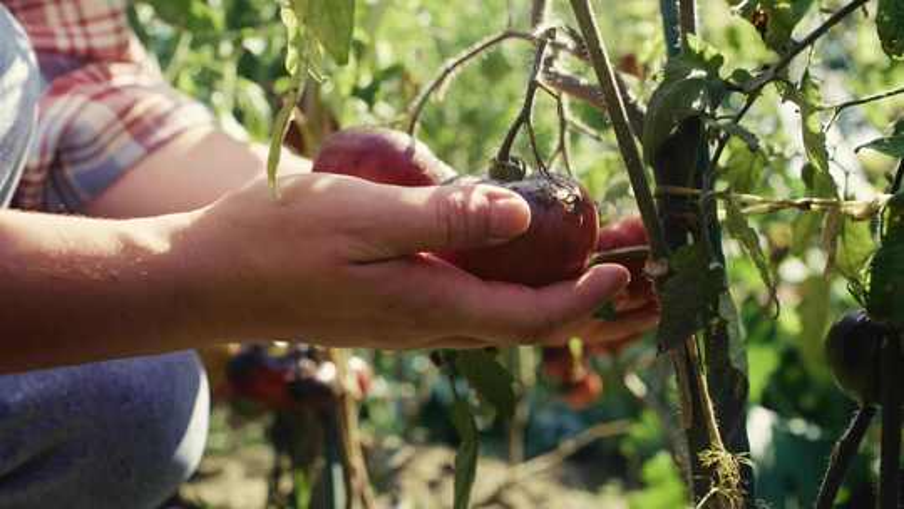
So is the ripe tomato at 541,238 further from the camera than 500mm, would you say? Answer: Yes
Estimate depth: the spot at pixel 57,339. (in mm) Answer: 751mm
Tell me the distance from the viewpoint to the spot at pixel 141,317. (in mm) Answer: 754mm
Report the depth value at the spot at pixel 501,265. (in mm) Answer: 784mm
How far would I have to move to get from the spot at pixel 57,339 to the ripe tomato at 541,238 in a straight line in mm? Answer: 192mm
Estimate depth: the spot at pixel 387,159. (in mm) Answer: 819mm
